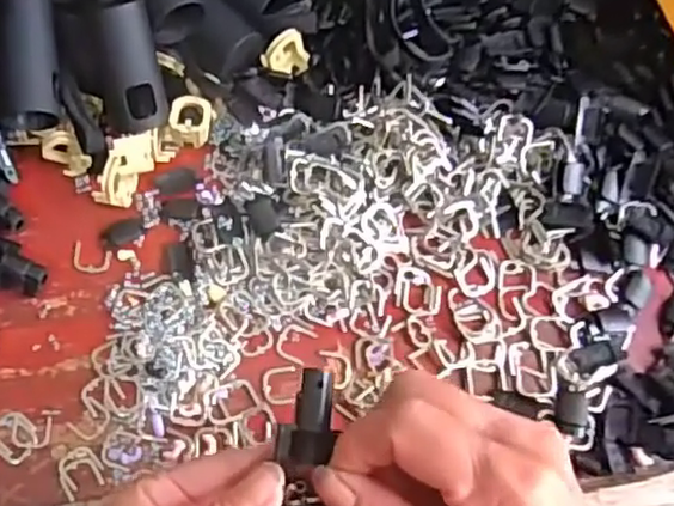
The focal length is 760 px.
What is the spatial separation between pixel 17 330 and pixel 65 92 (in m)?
0.12

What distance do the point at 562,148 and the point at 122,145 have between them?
23.0 cm

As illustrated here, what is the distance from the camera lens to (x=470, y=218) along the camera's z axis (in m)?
0.42

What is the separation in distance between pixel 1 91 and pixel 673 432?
1.197 ft

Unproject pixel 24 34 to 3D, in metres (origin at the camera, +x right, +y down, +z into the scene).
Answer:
(-0.155, -0.109, 0.371)

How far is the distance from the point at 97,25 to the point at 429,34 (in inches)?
6.84

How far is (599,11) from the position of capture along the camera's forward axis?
468 millimetres

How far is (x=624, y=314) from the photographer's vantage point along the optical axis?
1.363 ft

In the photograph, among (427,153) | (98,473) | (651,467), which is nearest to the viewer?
(98,473)

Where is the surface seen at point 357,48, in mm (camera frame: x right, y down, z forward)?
(8, -106, 426)

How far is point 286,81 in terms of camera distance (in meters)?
0.42

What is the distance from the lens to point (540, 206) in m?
0.43

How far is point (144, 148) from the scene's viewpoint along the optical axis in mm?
395

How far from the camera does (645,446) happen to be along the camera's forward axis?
1.260 feet

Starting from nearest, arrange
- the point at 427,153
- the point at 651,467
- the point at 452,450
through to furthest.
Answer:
the point at 452,450 < the point at 651,467 < the point at 427,153

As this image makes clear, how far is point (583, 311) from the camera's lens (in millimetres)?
412

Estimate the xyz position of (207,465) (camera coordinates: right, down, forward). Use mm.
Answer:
(-47, 77, 267)

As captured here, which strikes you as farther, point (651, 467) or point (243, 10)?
point (243, 10)

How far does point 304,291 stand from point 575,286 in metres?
0.14

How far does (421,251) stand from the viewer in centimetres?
41.3

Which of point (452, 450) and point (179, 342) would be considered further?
point (179, 342)

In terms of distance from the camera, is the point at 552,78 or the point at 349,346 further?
the point at 552,78

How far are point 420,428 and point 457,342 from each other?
0.561 ft
